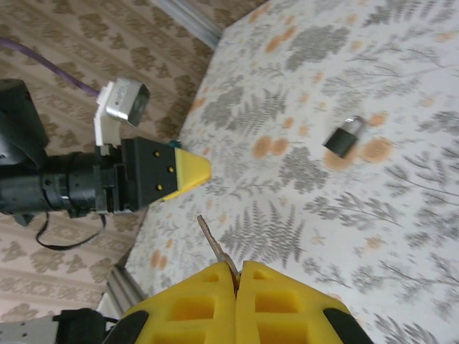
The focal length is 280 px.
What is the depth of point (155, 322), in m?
0.06
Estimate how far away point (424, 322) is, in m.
0.21
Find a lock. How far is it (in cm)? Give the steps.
Position in the image: (346, 135)
Opposite edges: (332, 152), (362, 117)
Size in pixels = √((362 - 332)² + (152 - 117)²) = 46 px
True size ≈ 5.4 cm
Distance = focal length · true size / size in pixels = 280 · 5.4 / 46 = 32.9 cm
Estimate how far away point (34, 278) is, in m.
0.65
